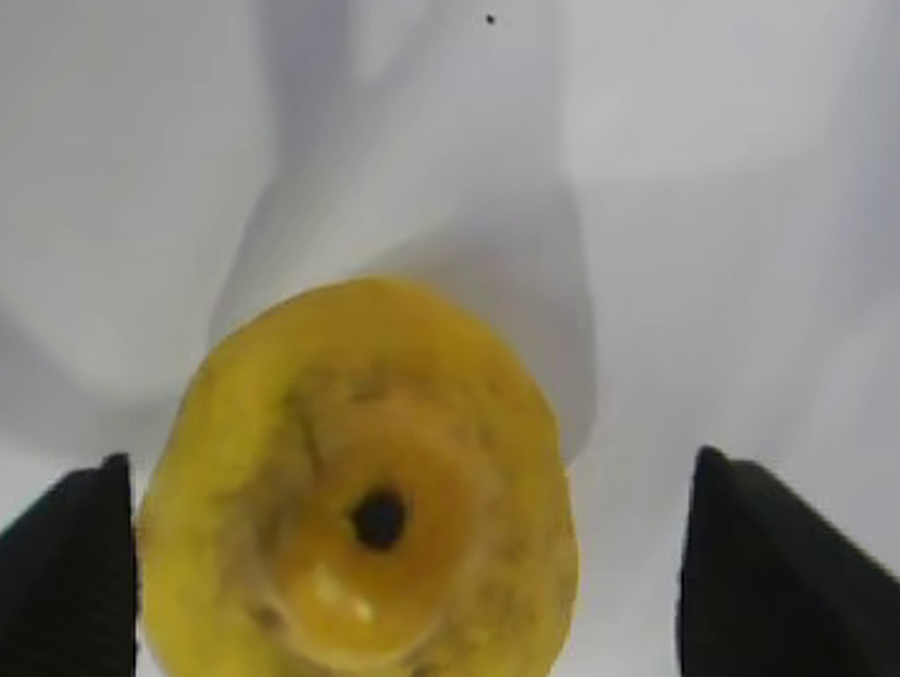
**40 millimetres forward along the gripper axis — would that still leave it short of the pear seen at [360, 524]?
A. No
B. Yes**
A.

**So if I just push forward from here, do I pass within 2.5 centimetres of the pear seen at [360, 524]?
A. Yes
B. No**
A.

